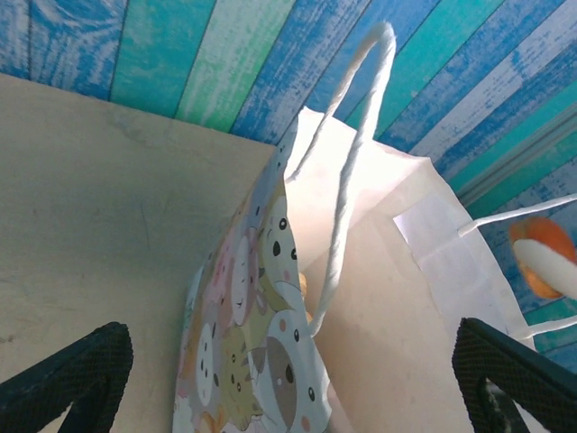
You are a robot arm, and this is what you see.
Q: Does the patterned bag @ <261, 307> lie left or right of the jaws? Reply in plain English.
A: Hmm, left.
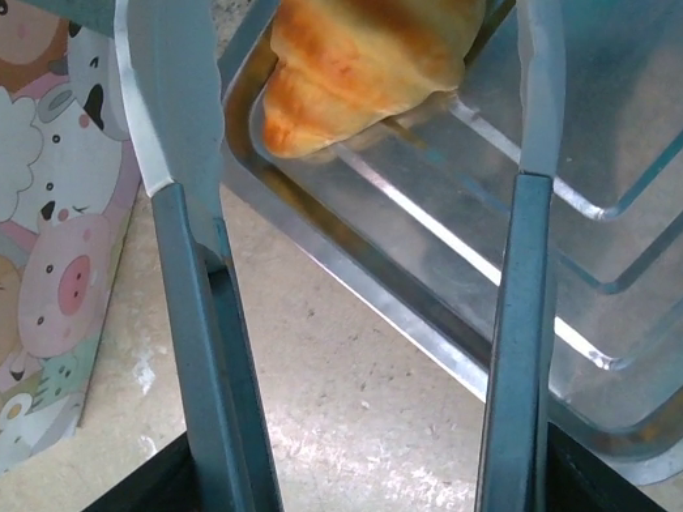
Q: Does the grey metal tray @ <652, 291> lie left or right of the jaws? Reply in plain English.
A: Hmm, right.
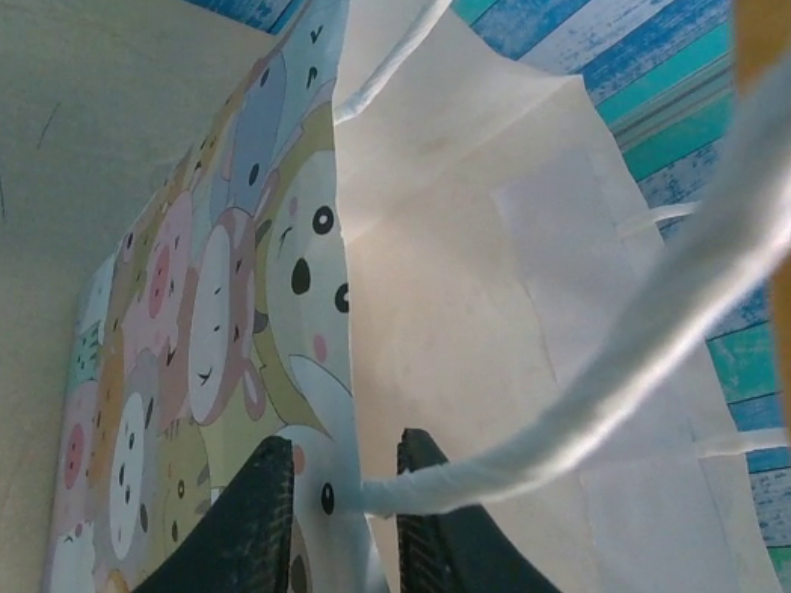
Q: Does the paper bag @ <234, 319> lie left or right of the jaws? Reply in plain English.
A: Hmm, left.
